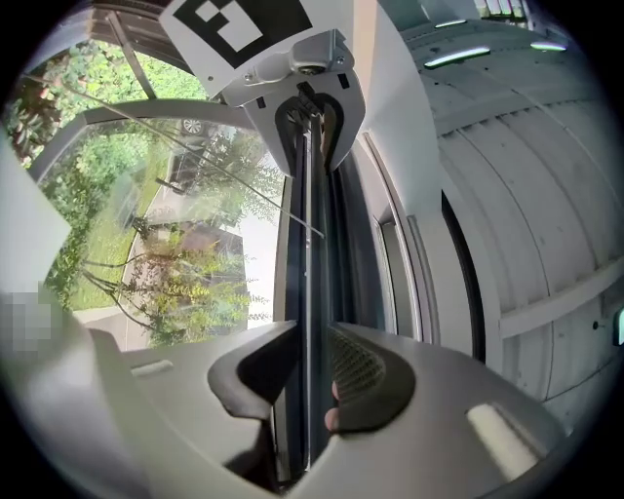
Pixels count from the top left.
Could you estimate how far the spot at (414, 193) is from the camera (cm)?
Close to 54.8 cm.
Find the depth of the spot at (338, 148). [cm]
I'd say 13.1 cm.
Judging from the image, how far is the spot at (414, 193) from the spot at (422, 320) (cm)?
The distance is about 58.3 cm.
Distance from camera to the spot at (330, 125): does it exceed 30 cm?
No
